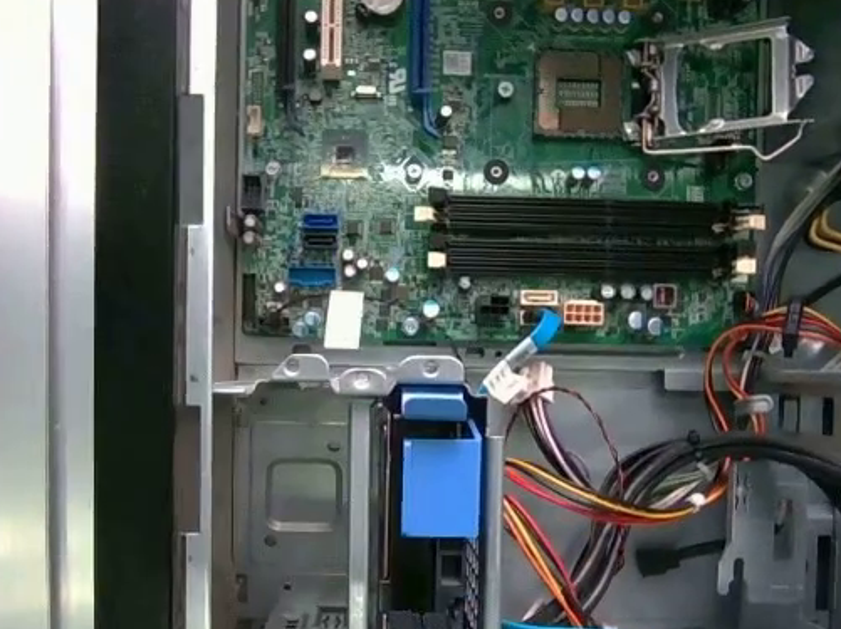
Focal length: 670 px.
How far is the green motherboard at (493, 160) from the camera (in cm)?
32.3
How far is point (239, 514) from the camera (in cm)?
33.6
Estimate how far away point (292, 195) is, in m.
0.32
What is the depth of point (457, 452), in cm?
17.9
